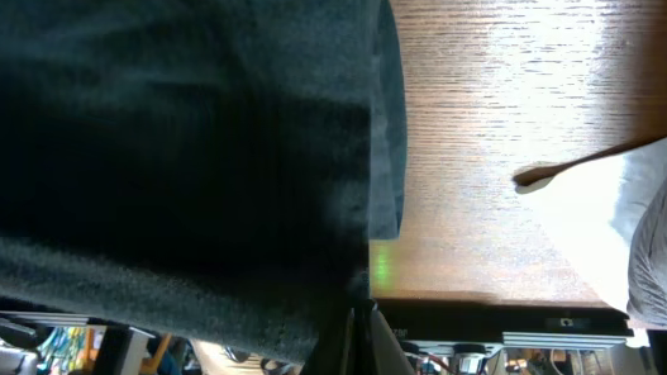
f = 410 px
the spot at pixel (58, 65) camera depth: 131 mm.
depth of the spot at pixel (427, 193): 183 mm.
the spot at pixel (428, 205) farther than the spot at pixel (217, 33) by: 77 mm.
